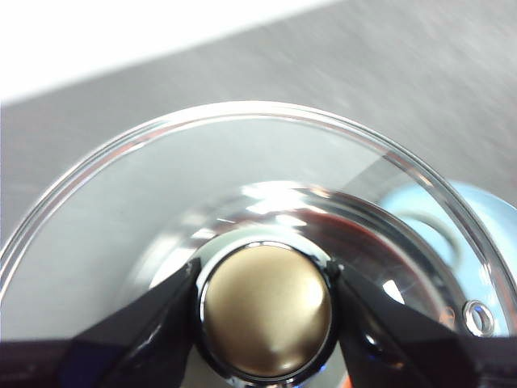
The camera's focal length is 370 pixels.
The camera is 39.1 centimetres above the table.
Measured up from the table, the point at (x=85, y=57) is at 4.0 centimetres.
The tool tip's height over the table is 26.8 centimetres.
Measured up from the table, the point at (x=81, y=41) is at 6.8 centimetres.
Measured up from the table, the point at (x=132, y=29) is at 6.2 centimetres.
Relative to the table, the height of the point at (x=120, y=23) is 7.8 centimetres.
